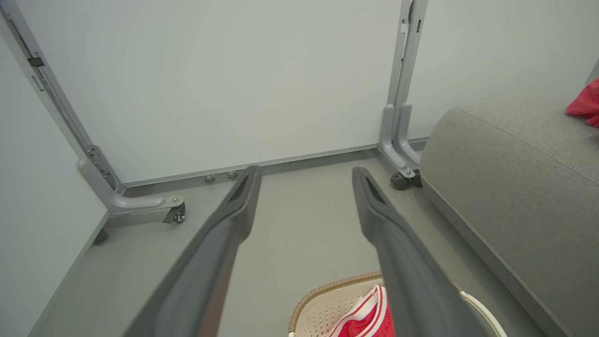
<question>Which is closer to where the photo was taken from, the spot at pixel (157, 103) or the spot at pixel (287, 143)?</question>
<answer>The spot at pixel (157, 103)</answer>
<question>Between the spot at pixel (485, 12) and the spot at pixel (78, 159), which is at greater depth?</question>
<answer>The spot at pixel (485, 12)</answer>
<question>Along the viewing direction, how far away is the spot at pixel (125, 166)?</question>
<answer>727 mm</answer>
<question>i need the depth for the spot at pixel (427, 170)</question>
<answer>641 mm</answer>
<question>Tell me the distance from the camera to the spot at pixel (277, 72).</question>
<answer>673 mm</answer>
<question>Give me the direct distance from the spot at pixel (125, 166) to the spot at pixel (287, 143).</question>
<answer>534 mm</answer>
